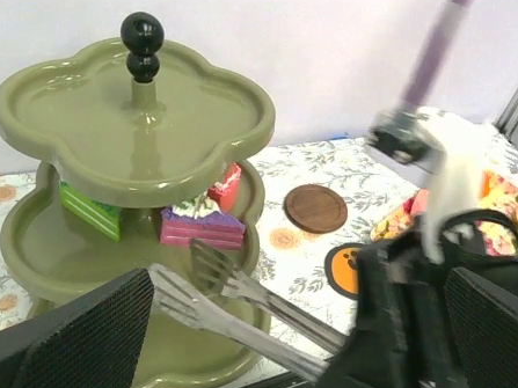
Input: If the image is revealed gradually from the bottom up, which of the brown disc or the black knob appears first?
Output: The brown disc
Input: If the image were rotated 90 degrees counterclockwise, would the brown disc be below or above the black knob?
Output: Above
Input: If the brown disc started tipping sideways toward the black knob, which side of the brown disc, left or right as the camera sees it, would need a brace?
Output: Left
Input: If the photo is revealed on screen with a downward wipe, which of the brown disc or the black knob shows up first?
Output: The black knob
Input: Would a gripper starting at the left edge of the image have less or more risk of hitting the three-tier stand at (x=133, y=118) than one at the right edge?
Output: More
